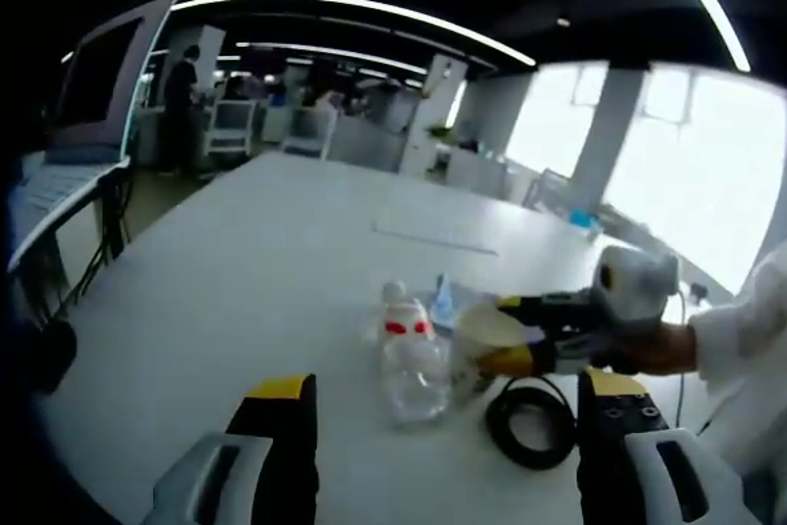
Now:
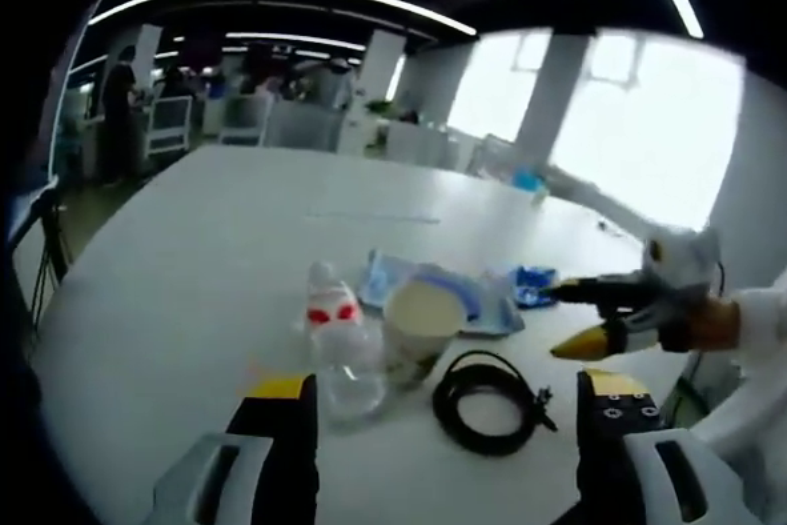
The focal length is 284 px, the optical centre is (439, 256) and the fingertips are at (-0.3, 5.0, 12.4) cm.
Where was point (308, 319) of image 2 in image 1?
[384, 329]
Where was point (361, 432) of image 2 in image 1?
[418, 435]
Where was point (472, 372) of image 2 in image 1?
[524, 393]
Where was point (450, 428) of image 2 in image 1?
[498, 441]
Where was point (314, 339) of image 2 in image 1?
[388, 348]
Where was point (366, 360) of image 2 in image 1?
[435, 371]
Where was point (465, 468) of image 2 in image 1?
[507, 479]
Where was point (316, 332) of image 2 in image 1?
[391, 342]
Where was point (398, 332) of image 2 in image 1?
[469, 348]
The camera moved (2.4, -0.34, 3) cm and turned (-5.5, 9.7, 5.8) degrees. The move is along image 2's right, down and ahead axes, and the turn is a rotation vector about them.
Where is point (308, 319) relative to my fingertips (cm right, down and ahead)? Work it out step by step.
In image 1: (384, 329)
Lens distortion: too large to triangulate
Depth ≈ 22.9 cm
Right of the camera ≈ -11.7 cm
Down from the camera ≈ 5.5 cm
From the fingertips = (right, down, depth) − fingertips = (-11.7, 5.5, 22.9) − (-0.3, 5.0, 12.4) = (-11.4, 0.5, 10.5) cm
Between the fingers? no
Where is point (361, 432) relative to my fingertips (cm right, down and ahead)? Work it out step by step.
In image 1: (418, 435)
Lens distortion: too large to triangulate
Depth ≈ 19.1 cm
Right of the camera ≈ -6.3 cm
Down from the camera ≈ 14.2 cm
From the fingertips = (right, down, depth) − fingertips = (-6.3, 14.2, 19.1) − (-0.3, 5.0, 12.4) = (-6.0, 9.2, 6.7) cm
Between the fingers? no
